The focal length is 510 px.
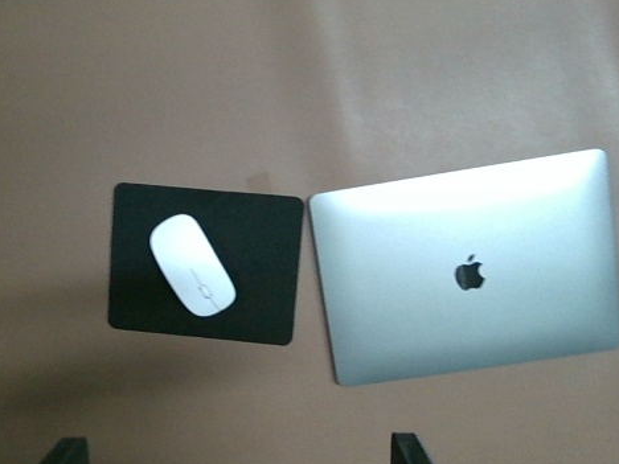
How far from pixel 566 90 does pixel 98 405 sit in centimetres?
60.1

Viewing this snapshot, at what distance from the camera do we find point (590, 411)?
0.560 meters

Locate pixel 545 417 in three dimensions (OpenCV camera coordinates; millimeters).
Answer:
(254, 200, 560)

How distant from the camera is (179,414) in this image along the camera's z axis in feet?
1.829

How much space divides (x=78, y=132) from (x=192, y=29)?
0.162 m

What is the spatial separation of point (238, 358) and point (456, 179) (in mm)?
299

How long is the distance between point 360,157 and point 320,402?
267mm

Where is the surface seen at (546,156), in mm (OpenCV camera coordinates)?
(241, -76, 540)

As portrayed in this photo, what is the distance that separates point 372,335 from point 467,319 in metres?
0.101

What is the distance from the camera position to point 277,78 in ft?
1.749

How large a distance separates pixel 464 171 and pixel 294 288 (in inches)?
8.41

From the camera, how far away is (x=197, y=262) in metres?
0.523

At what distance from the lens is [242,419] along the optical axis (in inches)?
21.98

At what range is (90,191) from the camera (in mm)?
539

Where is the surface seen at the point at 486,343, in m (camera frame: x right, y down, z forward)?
(0.185, 0.117, 0.548)

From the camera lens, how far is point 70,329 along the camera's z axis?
55.0cm

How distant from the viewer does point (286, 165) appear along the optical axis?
0.539 m

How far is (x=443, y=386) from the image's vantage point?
557 mm
